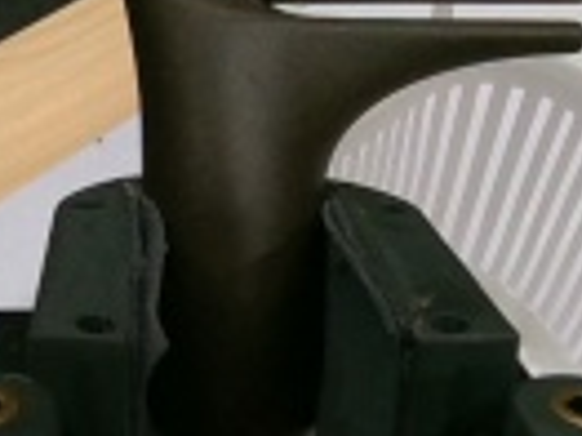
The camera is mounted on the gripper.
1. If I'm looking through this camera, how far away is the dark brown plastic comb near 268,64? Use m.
about 0.099 m
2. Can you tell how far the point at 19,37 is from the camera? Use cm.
about 43.8 cm
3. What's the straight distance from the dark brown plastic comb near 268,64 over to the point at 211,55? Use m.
about 0.006 m
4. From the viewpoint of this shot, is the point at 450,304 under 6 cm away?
no
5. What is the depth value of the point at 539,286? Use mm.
about 289 mm
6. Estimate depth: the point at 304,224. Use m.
about 0.102 m
